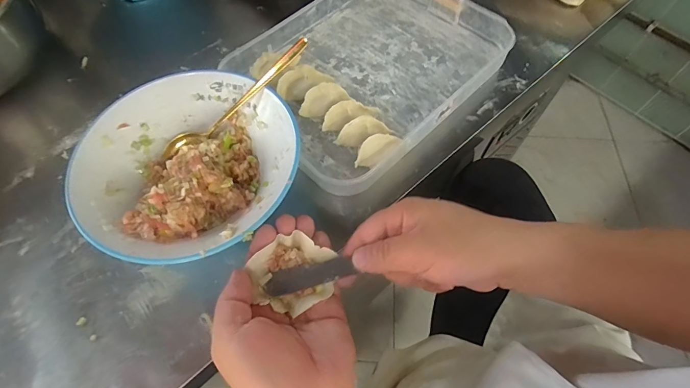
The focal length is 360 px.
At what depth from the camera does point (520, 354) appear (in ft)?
0.978

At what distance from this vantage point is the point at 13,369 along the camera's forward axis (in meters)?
0.302

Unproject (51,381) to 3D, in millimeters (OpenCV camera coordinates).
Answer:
(-241, 154, 299)

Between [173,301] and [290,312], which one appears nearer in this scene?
[290,312]

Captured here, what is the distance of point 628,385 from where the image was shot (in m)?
0.262

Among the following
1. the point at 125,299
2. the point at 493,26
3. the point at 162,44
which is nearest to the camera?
the point at 125,299

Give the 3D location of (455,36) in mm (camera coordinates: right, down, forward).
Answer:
(145, -206, 476)

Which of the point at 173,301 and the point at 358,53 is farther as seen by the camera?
the point at 358,53

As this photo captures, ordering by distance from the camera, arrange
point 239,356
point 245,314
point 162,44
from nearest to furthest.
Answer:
point 239,356 < point 245,314 < point 162,44

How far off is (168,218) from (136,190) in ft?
0.252

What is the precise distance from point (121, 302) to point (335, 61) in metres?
0.351

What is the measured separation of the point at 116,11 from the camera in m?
0.590

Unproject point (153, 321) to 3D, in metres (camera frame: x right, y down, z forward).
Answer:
(-0.169, 0.112, 0.321)

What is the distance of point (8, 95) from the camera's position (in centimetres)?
48.3

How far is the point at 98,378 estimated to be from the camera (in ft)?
0.981

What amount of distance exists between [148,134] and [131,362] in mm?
212

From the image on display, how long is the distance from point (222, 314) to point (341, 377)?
0.092 metres

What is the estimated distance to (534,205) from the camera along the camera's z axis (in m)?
0.566

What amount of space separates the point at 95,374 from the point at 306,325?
186 millimetres

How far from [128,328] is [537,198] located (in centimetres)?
56.3

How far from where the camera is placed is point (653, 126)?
1.746 metres

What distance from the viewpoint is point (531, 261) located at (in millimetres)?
250

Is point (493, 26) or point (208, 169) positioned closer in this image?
point (208, 169)
